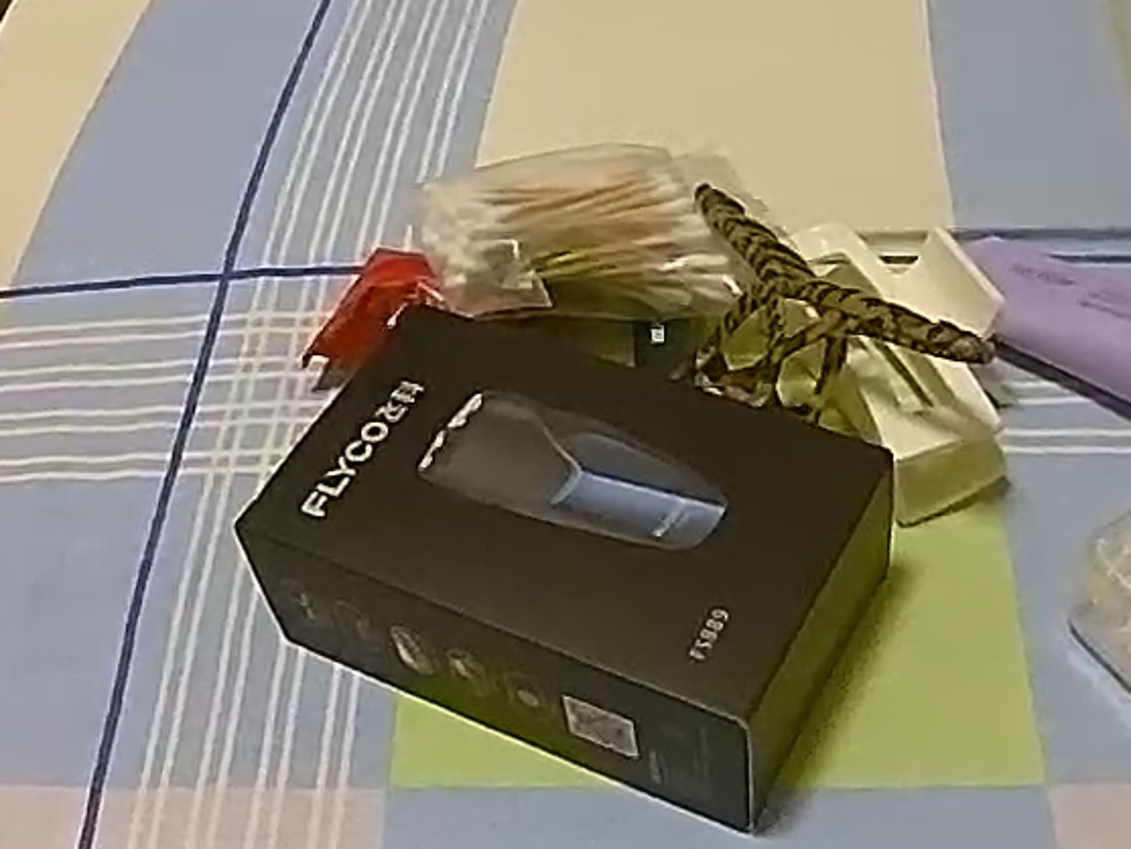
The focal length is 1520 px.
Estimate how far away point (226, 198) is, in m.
0.45
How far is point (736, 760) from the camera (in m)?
0.30
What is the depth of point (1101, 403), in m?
0.40
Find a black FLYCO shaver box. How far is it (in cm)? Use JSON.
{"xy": [624, 569], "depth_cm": 31.0}
